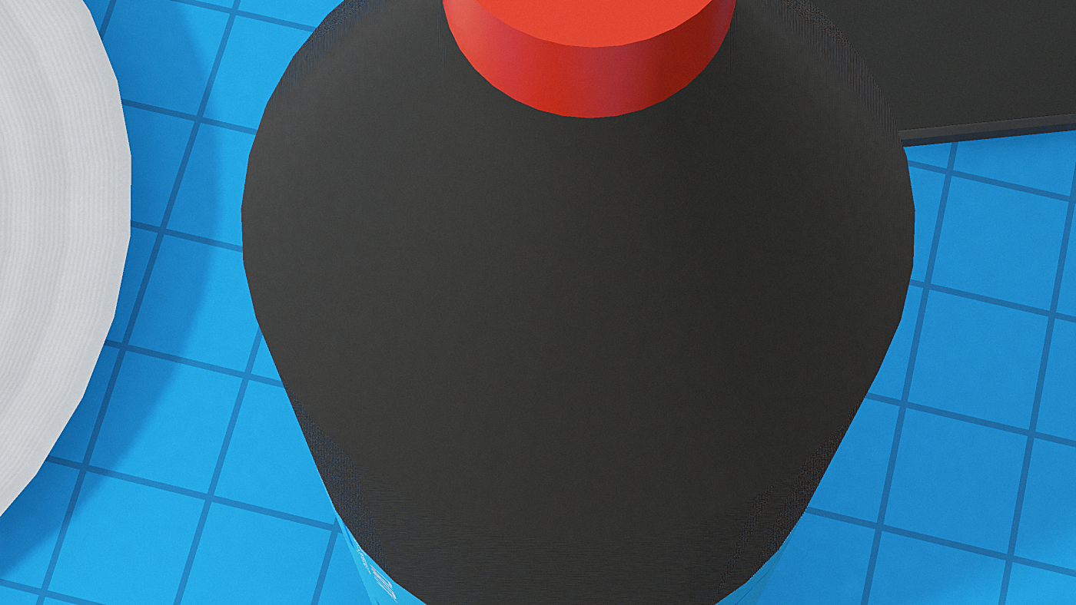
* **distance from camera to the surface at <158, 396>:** 50.3 cm
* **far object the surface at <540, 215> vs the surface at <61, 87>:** the surface at <61, 87>
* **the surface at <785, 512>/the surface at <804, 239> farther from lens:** the surface at <785, 512>
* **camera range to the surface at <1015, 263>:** 51.4 cm
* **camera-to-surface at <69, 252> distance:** 49.7 cm
